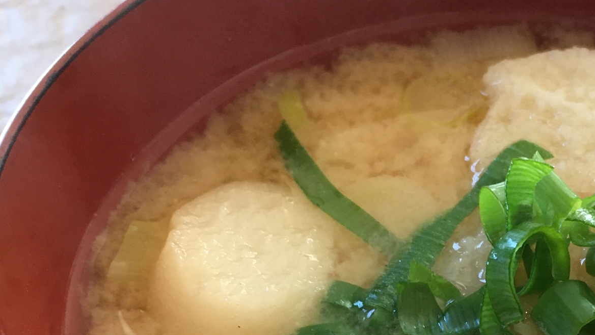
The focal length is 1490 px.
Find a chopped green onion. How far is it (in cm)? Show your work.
Location: (442, 229)
Edge pixels: (365, 304), (528, 141)
Apparent size = sqrt((528 - 365)**2 + (304 - 141)**2) = 231 px
Actual size ~ 2.7 cm
Distance from the camera = focal length * actual size / apparent size = 1490 * 2.7 / 231 = 17.4 cm
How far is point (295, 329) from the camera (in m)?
0.170
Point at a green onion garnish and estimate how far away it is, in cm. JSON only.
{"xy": [495, 308], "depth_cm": 16.4}
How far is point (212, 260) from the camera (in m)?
0.172
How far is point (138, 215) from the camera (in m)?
0.182
